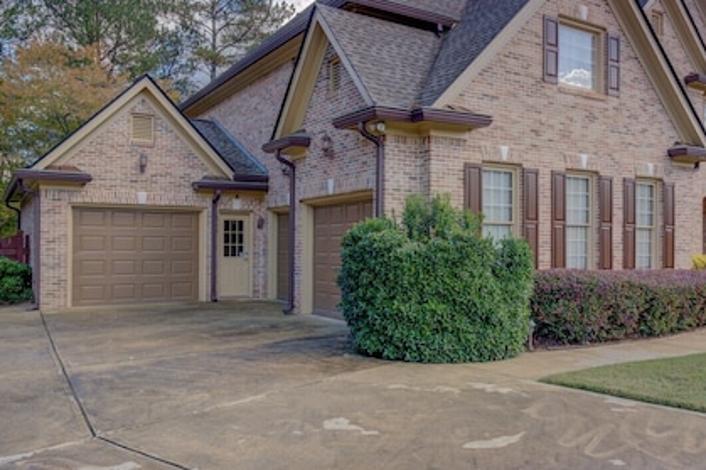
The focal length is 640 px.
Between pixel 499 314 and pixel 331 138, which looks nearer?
pixel 499 314

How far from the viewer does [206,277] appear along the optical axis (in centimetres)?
1575

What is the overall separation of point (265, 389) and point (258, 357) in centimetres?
175

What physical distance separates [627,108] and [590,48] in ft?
4.78

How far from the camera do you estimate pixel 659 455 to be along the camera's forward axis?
14.4ft

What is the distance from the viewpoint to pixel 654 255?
13.0 meters

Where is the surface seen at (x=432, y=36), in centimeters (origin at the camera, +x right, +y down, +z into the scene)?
(156, -391, 1240)

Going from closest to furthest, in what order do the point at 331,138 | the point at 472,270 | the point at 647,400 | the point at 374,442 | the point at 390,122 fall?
the point at 374,442, the point at 647,400, the point at 472,270, the point at 390,122, the point at 331,138

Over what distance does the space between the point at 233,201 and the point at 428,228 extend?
835 centimetres

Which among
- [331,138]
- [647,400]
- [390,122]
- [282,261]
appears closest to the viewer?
[647,400]

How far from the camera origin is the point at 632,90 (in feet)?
41.1

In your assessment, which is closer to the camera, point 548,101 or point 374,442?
point 374,442

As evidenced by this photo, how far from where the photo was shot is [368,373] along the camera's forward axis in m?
7.30

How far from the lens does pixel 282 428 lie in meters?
5.22

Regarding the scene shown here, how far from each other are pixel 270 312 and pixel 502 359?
618 centimetres

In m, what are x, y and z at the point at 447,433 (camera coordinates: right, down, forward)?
(0.74, 1.53, 5.01)

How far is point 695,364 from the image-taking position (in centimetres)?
750

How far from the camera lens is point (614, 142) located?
12195mm

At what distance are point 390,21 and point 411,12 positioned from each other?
2.05ft

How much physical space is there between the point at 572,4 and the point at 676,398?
824 centimetres

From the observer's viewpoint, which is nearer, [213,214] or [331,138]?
[331,138]

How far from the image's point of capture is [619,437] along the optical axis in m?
4.81

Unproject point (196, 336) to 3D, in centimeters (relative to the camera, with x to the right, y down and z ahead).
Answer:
(-236, 153, 1019)
